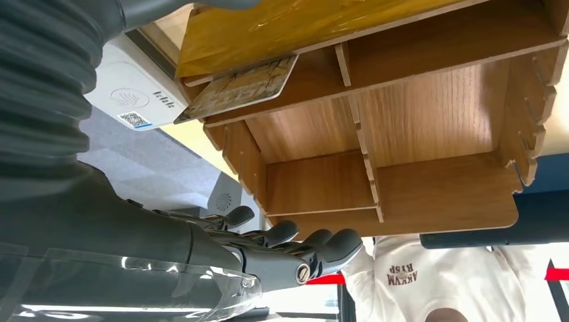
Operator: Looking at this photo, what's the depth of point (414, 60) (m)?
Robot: 0.151
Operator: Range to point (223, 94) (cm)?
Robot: 14.1
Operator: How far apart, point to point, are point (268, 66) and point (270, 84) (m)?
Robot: 0.031
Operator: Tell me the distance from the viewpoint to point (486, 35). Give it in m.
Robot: 0.141
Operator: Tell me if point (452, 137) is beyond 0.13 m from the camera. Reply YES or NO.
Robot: YES
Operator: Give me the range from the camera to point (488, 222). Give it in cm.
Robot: 20.9
